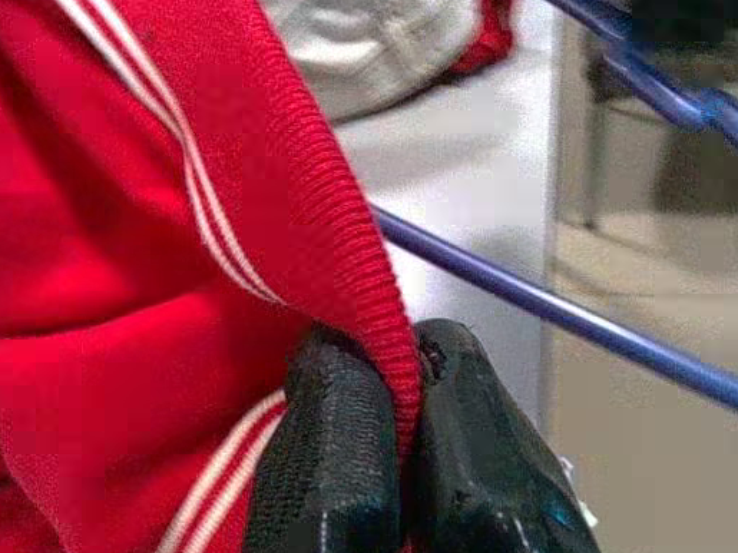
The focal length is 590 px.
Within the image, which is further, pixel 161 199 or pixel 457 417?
pixel 161 199

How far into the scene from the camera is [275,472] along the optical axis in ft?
0.202

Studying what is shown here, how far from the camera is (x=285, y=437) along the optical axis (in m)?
0.064

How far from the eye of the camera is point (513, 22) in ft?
1.403

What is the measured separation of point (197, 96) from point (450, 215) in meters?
0.245

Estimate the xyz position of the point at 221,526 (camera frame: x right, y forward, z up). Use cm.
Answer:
(-2.6, 9.8, -4.3)

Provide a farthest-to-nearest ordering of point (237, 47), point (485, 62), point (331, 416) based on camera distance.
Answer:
point (485, 62), point (237, 47), point (331, 416)

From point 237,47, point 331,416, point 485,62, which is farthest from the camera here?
point 485,62

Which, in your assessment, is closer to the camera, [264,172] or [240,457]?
[264,172]

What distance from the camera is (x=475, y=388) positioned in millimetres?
70

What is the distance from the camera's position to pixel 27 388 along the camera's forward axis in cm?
10.2

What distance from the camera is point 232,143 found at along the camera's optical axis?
0.087 meters

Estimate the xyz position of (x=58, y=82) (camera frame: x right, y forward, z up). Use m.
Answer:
(-0.062, 0.112, 0.038)

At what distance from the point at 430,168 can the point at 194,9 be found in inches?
10.97

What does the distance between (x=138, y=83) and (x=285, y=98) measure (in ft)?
0.145

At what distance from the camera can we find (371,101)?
1.352ft

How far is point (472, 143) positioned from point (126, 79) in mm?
284

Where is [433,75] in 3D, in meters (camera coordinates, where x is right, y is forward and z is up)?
(0.045, 0.416, 0.142)

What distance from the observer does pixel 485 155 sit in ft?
1.167

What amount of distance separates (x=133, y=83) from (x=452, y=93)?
328 millimetres

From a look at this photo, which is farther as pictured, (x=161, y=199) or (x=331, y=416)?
(x=161, y=199)

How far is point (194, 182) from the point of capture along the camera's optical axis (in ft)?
0.332

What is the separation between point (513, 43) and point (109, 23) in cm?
37.7
